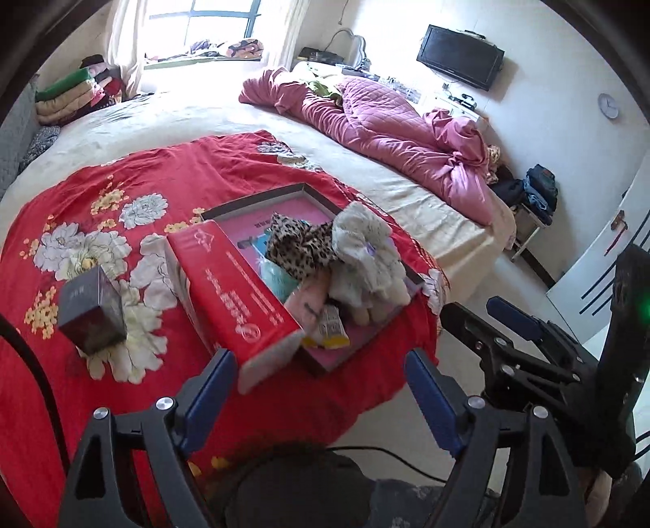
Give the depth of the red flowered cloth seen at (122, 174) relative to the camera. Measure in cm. 40.5
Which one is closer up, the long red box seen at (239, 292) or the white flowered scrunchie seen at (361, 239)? long red box
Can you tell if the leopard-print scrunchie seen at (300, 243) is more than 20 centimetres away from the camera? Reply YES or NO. YES
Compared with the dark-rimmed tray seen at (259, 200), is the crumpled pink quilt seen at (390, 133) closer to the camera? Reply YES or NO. NO
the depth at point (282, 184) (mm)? 497
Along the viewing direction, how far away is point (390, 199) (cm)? 58.0
